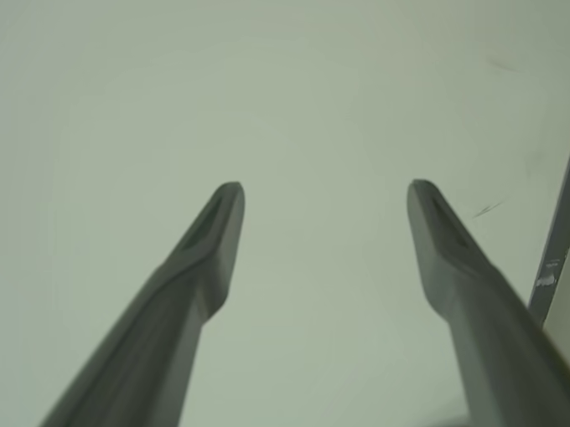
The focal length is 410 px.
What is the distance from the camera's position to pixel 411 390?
1048mm

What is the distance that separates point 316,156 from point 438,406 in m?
0.852

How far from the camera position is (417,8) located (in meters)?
0.491

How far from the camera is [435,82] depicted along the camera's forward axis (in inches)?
21.78

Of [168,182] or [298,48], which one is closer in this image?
[298,48]

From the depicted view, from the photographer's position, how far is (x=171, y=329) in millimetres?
74

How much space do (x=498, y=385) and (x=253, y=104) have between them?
53.5 centimetres

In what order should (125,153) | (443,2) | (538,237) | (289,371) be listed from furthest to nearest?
1. (289,371)
2. (538,237)
3. (125,153)
4. (443,2)

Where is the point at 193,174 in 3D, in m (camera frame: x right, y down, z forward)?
(-0.135, -0.059, 0.629)

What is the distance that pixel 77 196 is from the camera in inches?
24.73

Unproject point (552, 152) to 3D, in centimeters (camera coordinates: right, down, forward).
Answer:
(43.2, -9.7, 63.5)

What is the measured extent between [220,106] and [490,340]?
1.756 ft

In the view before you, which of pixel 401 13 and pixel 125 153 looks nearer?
pixel 401 13

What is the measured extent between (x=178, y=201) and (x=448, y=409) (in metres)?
0.941

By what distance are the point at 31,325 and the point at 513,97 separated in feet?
2.990

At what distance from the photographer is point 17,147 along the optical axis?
0.575m

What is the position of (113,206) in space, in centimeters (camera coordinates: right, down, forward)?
(-26.0, -1.2, 64.9)

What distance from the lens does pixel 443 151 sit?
24.57 inches

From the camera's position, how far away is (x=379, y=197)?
673 millimetres

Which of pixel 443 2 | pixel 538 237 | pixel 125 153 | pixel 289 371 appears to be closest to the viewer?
pixel 443 2

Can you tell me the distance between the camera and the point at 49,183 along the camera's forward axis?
0.612m

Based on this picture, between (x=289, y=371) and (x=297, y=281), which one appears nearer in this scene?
(x=297, y=281)

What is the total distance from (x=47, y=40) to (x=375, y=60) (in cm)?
41.0
